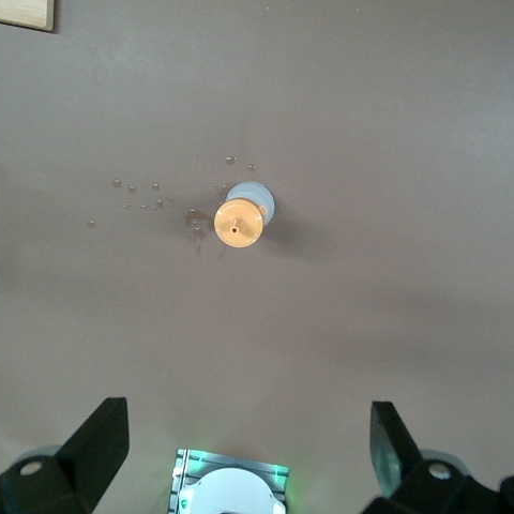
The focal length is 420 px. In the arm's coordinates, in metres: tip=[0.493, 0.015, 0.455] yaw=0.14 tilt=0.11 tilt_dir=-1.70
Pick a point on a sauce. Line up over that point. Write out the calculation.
Sauce: pixel (239, 220)
Going straight down, the gripper lands at: (278, 231)
Gap right in the picture ≈ -0.038 m
Gap up in the picture ≈ 0.039 m
Picture right, in the arm's axes = (cos(yaw), sin(yaw)) = (cos(0.14), sin(0.14)) = (0.990, 0.140)
Picture up, in the arm's axes = (-sin(yaw), cos(yaw)) = (-0.140, 0.990)
Move = gap right * picture right + gap up * picture up = -0.038 * (0.990, 0.140) + 0.039 * (-0.140, 0.990) = (-0.043, 0.033) m
New position = tip + move = (0.493, 0.015) + (-0.043, 0.033) = (0.450, 0.048) m
Length of the move = sqrt((-0.043)^2 + 0.033^2) = 0.054 m
Lined up to begin with (within 0.02 m)? 0.054 >= 0.02, so no
